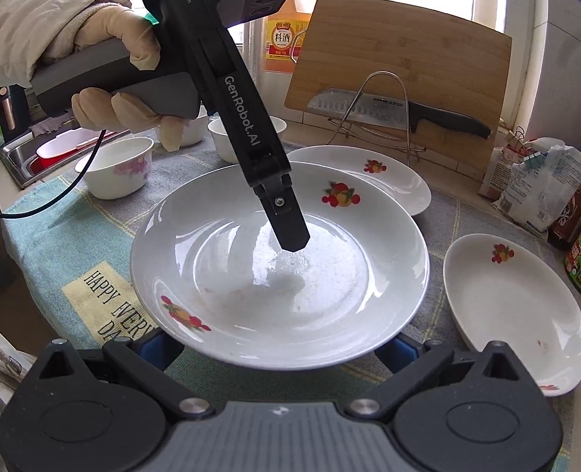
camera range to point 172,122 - 6 inches
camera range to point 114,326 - 7 inches
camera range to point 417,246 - 6 inches
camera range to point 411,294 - 5 inches
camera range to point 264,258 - 7 inches
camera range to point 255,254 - 7 inches
